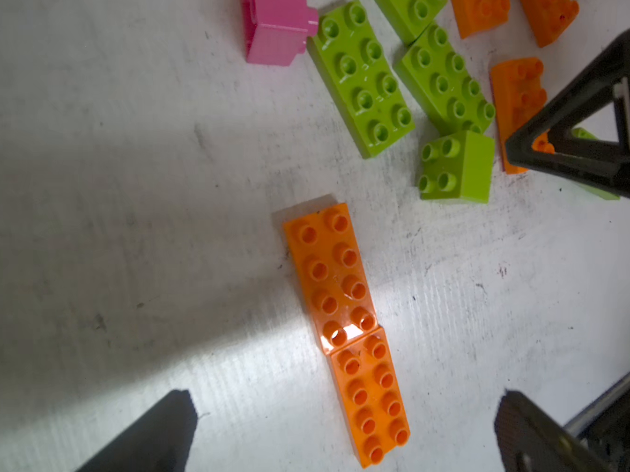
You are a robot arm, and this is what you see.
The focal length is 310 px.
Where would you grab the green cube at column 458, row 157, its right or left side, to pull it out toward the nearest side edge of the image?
right
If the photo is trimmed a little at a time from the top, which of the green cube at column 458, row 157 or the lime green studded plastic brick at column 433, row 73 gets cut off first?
the lime green studded plastic brick
